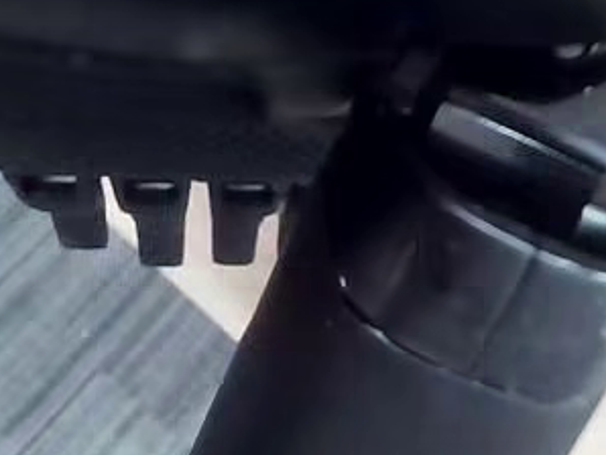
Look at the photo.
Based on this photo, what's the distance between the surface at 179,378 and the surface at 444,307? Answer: 22.9 inches.
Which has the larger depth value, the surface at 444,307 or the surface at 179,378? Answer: The surface at 179,378.
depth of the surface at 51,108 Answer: 2.5 inches.
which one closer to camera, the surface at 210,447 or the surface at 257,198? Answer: The surface at 210,447.
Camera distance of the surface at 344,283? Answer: 2.1 inches.
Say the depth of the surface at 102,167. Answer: 3.3 inches.
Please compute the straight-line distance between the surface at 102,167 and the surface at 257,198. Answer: 1.6 inches.
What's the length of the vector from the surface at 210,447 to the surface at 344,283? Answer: 0.9 inches.
